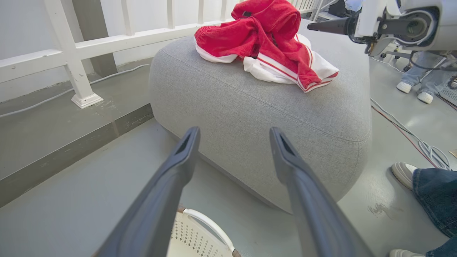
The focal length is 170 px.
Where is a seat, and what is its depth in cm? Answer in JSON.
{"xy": [267, 114], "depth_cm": 32.5}
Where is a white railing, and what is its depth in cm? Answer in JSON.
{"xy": [81, 46], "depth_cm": 49.6}
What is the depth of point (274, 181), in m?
0.366
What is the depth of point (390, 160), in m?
0.755
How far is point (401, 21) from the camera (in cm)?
21.8
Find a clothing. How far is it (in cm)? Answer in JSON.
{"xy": [271, 46], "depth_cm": 33.0}
